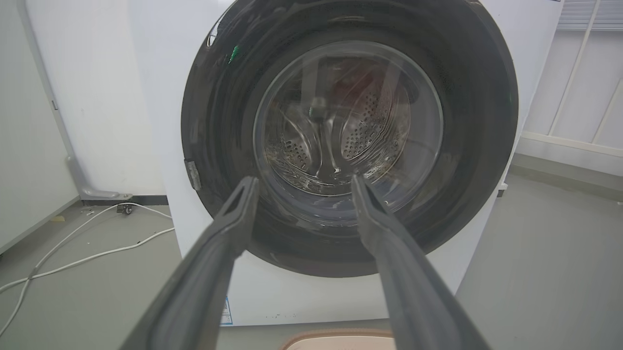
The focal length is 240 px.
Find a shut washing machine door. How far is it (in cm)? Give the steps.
Location: (467, 122)
Edges: (181, 138), (514, 138)
Apparent span = 514 - 181 = 333 px
Real span ~ 49.4 cm
Distance = focal length * real span / apparent span = 240 * 49.4 / 333 = 35.6 cm
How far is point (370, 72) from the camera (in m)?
0.369
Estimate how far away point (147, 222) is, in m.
0.960
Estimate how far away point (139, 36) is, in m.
0.309
